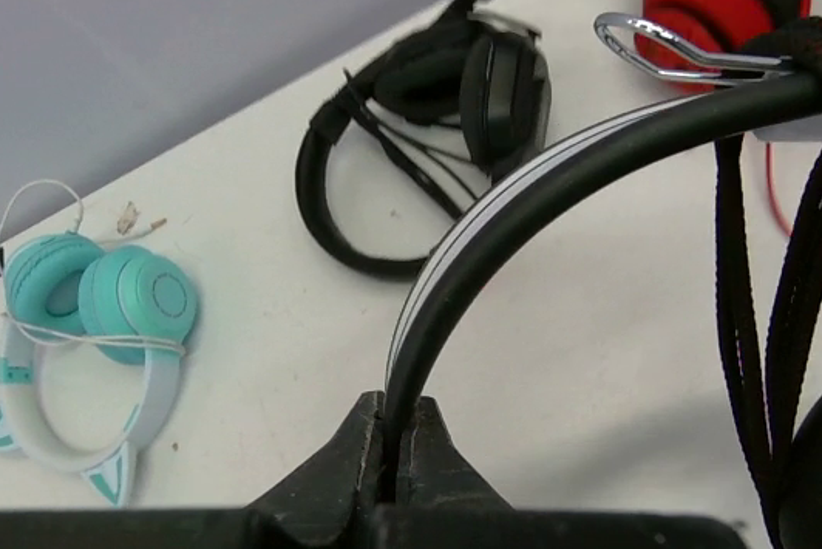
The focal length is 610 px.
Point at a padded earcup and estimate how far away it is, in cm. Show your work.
Location: (45, 269)
Endpoints: (38, 324), (61, 233)
Size in pixels = sqrt((61 - 38)**2 + (324 - 233)**2) = 94 px
Actual size ~ 7.5 cm
Depth = focal length * actual size / size in pixels = 610 * 7.5 / 94 = 48.7 cm
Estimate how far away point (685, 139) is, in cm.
9.6
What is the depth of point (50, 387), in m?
0.521
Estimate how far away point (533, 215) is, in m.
0.102
